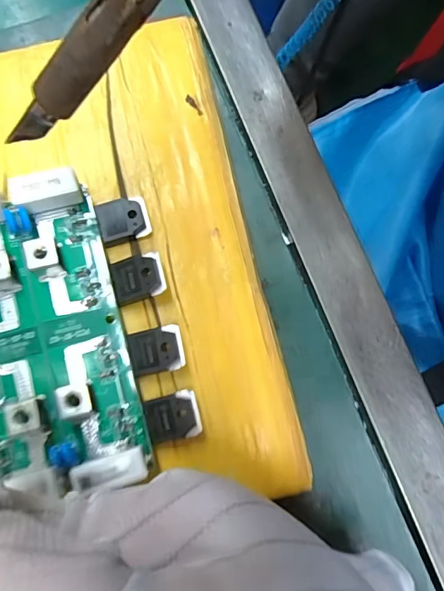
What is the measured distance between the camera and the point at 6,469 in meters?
0.136

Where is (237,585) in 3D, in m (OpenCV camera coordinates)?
(0.003, 0.047, 0.069)

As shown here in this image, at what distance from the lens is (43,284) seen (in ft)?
0.506

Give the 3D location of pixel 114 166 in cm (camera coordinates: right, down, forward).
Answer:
(-4.1, -4.9, 17.5)

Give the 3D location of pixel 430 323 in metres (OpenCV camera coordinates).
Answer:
(0.138, 0.020, 0.304)

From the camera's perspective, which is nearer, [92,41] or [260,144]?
[92,41]

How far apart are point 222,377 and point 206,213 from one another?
63mm

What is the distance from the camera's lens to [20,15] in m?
0.214

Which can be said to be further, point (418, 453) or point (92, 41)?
point (418, 453)

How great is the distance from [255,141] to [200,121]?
1.01 inches

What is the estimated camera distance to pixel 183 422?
0.477 feet

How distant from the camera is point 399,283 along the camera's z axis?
0.314m

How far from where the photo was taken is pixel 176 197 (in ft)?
0.574

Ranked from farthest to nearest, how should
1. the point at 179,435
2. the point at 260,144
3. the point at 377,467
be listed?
the point at 260,144
the point at 377,467
the point at 179,435

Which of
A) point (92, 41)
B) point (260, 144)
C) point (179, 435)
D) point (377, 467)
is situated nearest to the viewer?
point (92, 41)

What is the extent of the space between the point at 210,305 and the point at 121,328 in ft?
0.111

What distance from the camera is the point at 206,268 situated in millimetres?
169

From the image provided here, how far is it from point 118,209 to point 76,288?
3.4 centimetres

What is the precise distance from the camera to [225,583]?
6.8 cm

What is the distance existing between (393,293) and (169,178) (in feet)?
0.663

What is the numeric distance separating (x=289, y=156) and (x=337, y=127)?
0.158 meters

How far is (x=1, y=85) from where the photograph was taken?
186 millimetres
